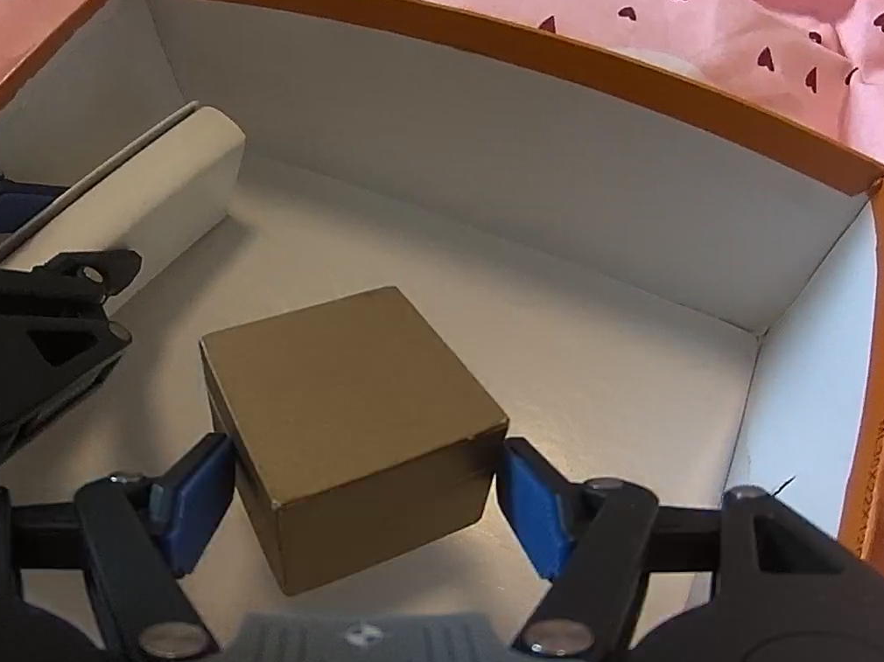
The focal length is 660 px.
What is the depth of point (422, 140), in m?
0.255
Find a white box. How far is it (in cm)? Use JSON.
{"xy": [170, 196], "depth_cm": 23.5}
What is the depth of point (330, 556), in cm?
13.2
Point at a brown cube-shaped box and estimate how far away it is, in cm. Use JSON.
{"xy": [354, 388], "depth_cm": 13.8}
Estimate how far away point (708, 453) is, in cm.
22.9
